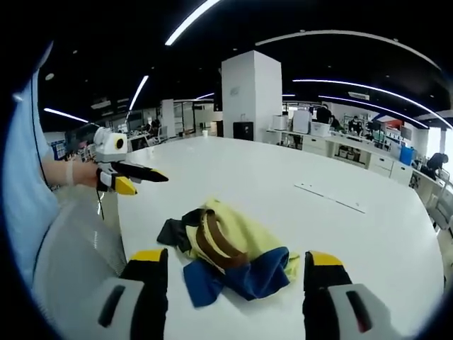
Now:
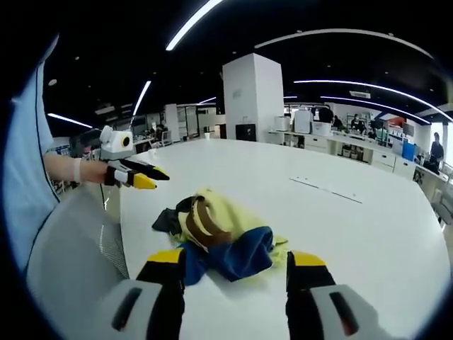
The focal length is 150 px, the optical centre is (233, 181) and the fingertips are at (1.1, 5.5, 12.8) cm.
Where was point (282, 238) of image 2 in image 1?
[295, 253]
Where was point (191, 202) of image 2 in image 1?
[200, 216]
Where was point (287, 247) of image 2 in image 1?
[299, 262]
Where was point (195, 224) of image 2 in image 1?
[207, 242]
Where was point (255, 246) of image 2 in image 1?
[273, 267]
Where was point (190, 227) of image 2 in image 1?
[201, 244]
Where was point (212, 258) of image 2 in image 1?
[229, 280]
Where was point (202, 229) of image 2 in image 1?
[214, 247]
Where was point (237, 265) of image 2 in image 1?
[255, 287]
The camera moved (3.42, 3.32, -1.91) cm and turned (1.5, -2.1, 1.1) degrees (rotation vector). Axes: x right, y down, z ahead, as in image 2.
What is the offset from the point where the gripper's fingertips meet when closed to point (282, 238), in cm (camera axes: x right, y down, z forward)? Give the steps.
Match in image 1: (295, 253)
Lens distortion: too large to triangulate
Depth ≈ 25.1 cm
Right of the camera ≈ 9.0 cm
Down from the camera ≈ 10.5 cm
Offset = (right, down, depth) − fingertips = (9.0, 10.5, 25.1) − (1.1, 5.5, 12.8) = (7.9, 5.0, 12.3) cm
Between the fingers? no
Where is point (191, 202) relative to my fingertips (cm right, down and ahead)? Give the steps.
Match in image 1: (200, 216)
Lens distortion: small
Without the rotation = (200, 216) rotated by (-1.5, 2.1, -1.1) degrees = (206, 220)
Disparity in y = 220 − 202 = 18 px
Pixels from centre = 220 − 181 = 39 px
Depth = (focal length × move down − pixels from centre × move ahead) ÷ disparity = (150 × 3.32 − 39 × (-1.91)) ÷ 18 = (498 − (-74.49)) ÷ 18 = 572.49 ÷ 18 = 31.8 cm
Right of the camera ≈ -9.3 cm
Down from the camera ≈ 4.8 cm
Offset = (right, down, depth) − fingertips = (-9.3, 4.8, 31.8) − (1.1, 5.5, 12.8) = (-10.4, -0.7, 19.0) cm
Between the fingers? no
